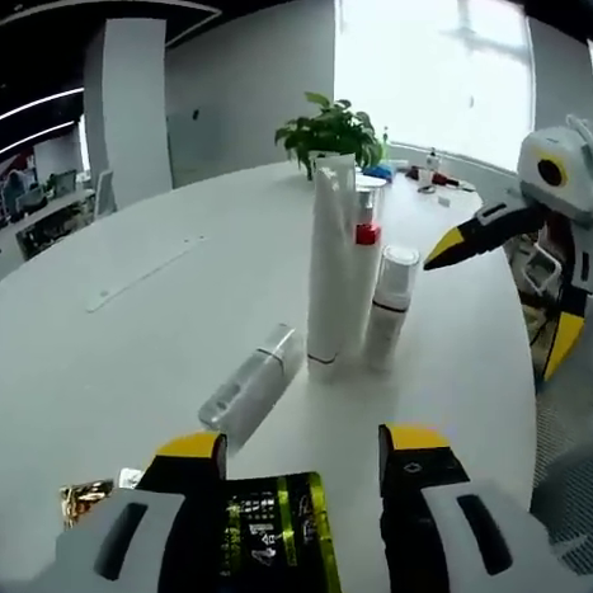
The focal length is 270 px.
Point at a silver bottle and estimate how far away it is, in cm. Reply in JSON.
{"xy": [248, 387], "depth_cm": 20.5}
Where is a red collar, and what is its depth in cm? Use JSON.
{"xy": [365, 241], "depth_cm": 19.9}
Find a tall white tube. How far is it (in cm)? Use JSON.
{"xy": [325, 273], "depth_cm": 16.7}
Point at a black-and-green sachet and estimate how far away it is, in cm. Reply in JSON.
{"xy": [269, 535], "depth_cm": 13.0}
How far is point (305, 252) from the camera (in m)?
0.455
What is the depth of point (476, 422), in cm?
19.2
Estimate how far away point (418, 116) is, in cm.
173.4
